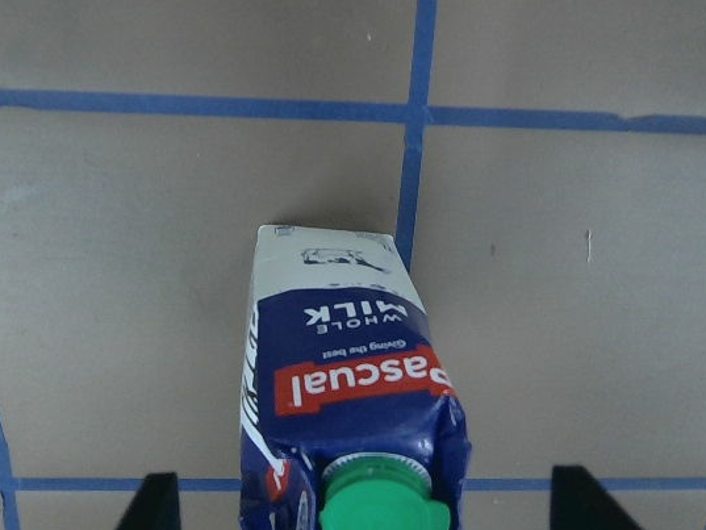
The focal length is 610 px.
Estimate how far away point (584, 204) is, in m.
0.340
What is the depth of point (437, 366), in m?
0.183
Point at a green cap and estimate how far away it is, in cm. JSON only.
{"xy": [381, 521], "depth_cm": 16.4}
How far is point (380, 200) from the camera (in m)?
0.333
